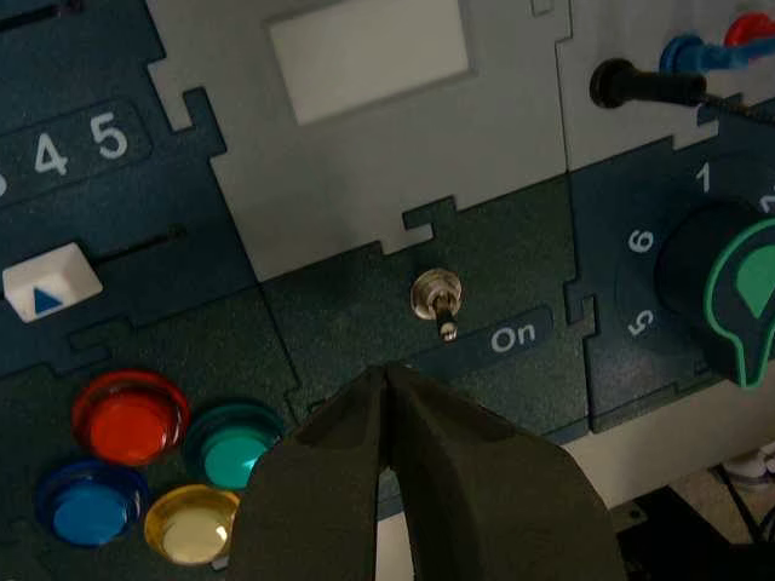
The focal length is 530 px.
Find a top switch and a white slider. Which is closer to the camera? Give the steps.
Top switch: pixel (436, 297), depth ≈ 16.0 cm
White slider: pixel (51, 281), depth ≈ 12.1 cm
Comparison: 12.1 < 16.0
Closer to the camera: white slider
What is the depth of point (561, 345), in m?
0.18
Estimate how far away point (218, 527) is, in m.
0.17
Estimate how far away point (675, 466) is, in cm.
36.3
